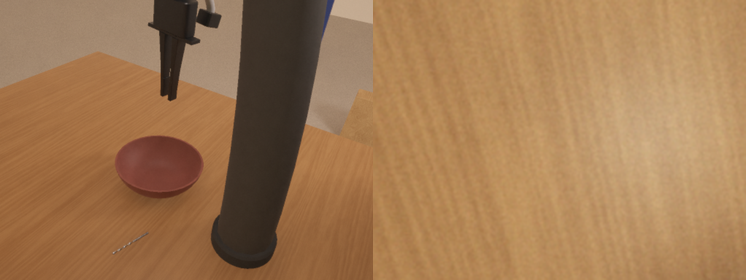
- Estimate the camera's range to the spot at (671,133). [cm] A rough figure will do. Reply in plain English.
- Along the camera's viewing axis, the spot at (671,133) is 21 cm out.
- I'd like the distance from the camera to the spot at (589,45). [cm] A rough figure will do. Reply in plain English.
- In camera coordinates, the spot at (589,45) has a depth of 21 cm.
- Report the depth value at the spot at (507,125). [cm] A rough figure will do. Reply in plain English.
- Measured from the camera, the spot at (507,125) is 22 cm away.
